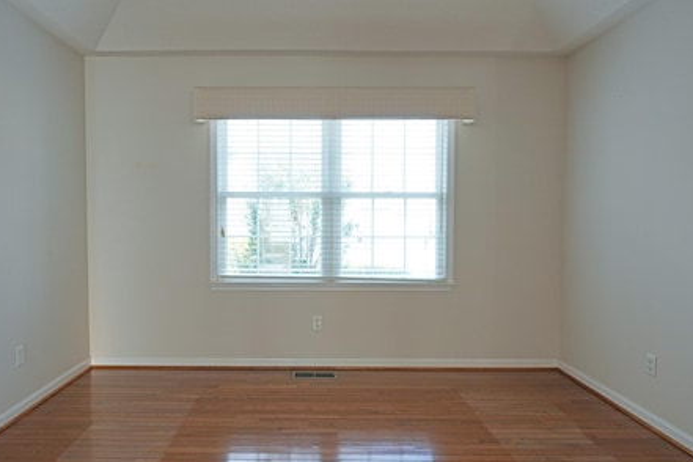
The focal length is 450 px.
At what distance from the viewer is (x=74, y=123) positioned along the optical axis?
3.20 metres

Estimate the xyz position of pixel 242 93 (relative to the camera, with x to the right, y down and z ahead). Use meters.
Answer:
(-0.79, -1.04, 3.38)

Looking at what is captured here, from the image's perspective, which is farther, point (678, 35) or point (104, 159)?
point (104, 159)

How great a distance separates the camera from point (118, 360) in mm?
3437

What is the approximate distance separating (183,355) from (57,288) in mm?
1053

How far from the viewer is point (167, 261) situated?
11.3 feet

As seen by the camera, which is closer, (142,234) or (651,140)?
(651,140)

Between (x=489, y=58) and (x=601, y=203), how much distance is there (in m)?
1.34

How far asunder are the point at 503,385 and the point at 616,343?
0.77 m

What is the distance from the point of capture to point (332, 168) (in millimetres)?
3577

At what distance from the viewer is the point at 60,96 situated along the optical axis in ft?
9.91

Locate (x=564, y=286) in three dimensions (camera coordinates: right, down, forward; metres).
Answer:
(1.67, 0.43, 3.66)

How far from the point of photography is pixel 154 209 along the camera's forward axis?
3428 millimetres

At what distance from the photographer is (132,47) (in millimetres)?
3217

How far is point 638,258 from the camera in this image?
9.46 feet

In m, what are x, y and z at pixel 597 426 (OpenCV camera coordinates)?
(1.44, 1.14, 2.75)

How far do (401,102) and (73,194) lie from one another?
8.34 ft

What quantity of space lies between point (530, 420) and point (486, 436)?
40 centimetres

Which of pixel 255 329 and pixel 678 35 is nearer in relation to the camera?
pixel 678 35

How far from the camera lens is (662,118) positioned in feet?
8.89

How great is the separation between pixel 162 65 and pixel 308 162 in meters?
1.34
